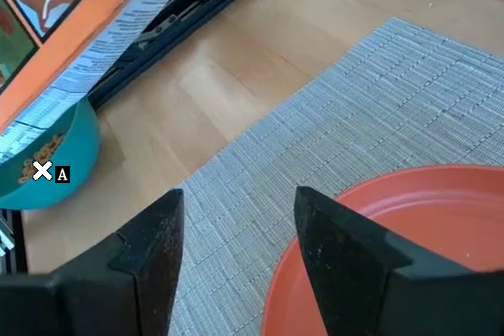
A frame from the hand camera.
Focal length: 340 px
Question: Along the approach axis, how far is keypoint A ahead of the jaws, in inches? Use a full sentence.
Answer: Along the gripper's pointing direction, keypoint A lies ahead of the fingertips by 7.3 in.

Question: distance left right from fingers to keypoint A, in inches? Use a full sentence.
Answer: With respect to the gripper tips, the lateral displacement of keypoint A is 6.2 in to the left.

